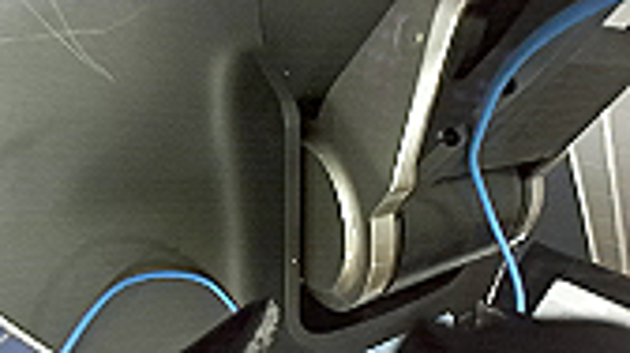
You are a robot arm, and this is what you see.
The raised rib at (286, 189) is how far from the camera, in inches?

8.3in or so.

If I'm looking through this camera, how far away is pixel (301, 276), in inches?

Roughly 9.3in.

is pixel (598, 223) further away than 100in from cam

no

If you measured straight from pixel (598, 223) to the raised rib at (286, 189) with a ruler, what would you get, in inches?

About 65.7in apart.

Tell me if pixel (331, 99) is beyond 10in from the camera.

no

